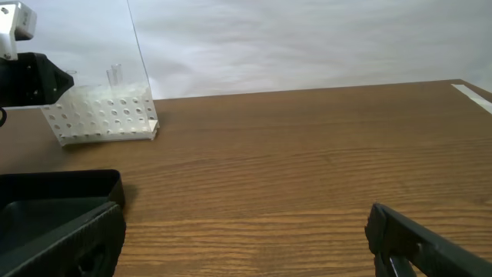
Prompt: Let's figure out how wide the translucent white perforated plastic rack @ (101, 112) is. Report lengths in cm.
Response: ~10 centimeters.

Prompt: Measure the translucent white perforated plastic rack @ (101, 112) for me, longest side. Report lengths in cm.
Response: ~19 centimeters.

